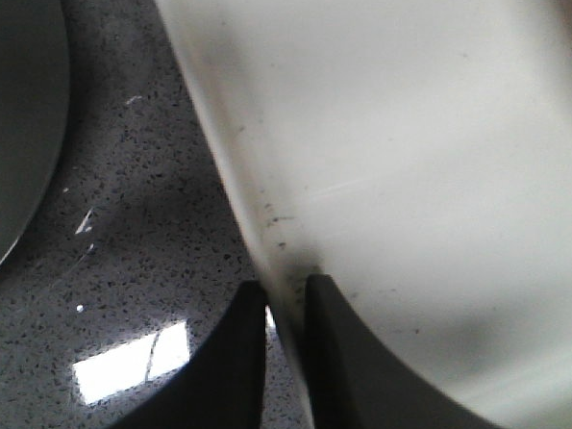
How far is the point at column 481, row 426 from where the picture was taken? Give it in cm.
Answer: Its depth is about 6.3cm.
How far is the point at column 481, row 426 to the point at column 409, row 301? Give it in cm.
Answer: Roughly 6.8cm in a straight line.
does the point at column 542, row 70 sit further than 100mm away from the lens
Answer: Yep
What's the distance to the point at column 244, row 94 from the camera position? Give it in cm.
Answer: 13.3cm, roughly.
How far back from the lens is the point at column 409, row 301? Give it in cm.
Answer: Around 13.0cm.
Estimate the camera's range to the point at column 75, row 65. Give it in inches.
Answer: I'd say 9.0in.
